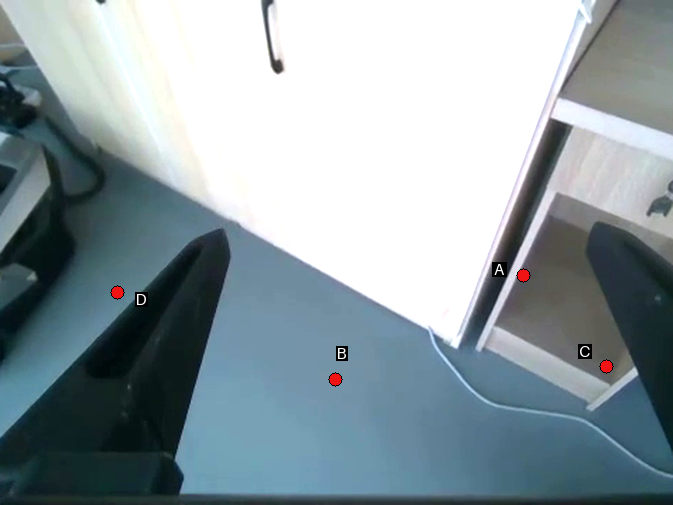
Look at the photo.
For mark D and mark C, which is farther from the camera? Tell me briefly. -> Mark D, by depth.
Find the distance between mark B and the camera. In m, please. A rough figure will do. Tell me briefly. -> 1.00 m, roughly.
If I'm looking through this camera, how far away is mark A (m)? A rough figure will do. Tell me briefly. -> That's 1.01 m.
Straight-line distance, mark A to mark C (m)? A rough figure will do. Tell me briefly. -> About 0.24 m apart.
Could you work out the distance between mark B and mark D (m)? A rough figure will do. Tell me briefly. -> Just about 0.54 m.
